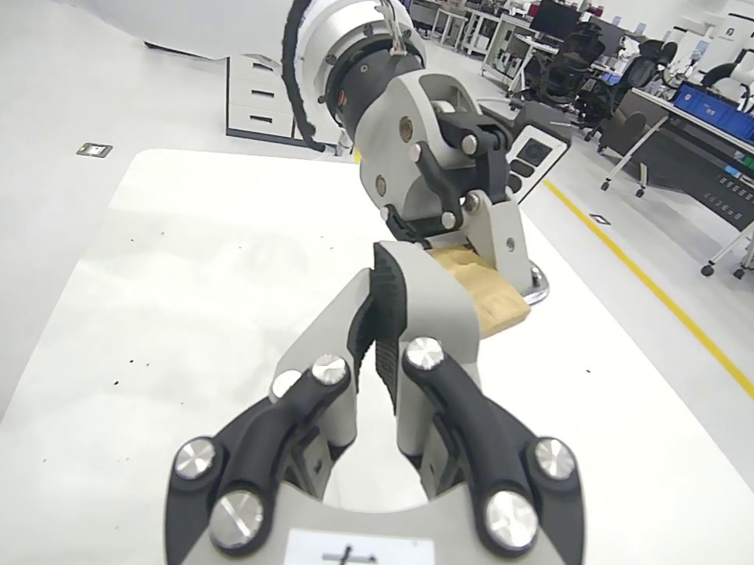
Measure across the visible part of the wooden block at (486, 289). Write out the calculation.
Real size ≈ 4.0 cm
Edge pixels: (460, 246), (509, 327)
Apparent size = sqrt((509 - 460)^2 + (327 - 246)^2) = 95 px
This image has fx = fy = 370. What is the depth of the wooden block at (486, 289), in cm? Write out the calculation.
Depth = focal length * real size / apparent size = 370 * 4.0 / 95 = 15.6 cm
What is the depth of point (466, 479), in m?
0.07
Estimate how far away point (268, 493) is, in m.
0.06
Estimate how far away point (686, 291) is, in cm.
197.6
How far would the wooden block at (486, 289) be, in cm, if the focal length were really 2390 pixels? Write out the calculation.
Depth = focal length * real size / apparent size = 2390 * 4.0 / 95 = 100.6 cm
